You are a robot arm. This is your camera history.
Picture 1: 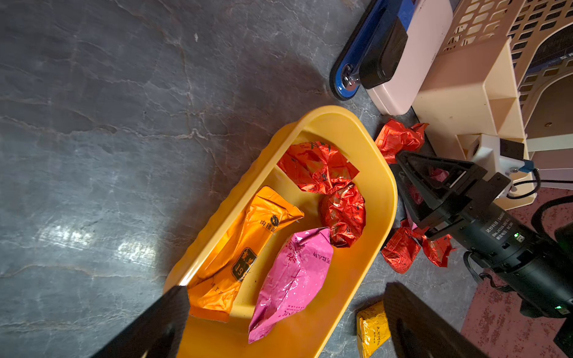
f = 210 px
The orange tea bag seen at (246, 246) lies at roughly 0.191 m from the camera.
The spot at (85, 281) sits 0.162 m from the camera.
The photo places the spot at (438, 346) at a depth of 0.065 m.
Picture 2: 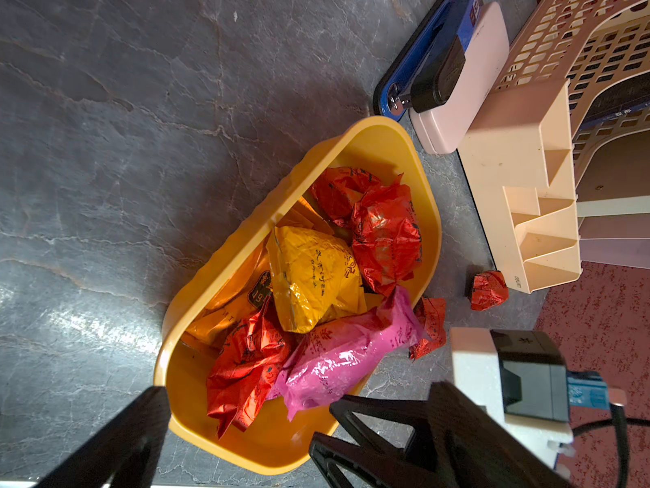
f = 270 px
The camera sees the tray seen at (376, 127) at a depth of 0.200 m.
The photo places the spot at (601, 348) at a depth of 0.685 m.
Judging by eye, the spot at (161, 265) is 0.183 m from the camera.
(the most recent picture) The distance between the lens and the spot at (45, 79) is 0.132 m.
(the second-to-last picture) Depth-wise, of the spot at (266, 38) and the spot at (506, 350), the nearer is the spot at (266, 38).
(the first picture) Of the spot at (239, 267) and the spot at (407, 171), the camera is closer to the spot at (239, 267).
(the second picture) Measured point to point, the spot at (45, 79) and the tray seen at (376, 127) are 0.198 m apart.
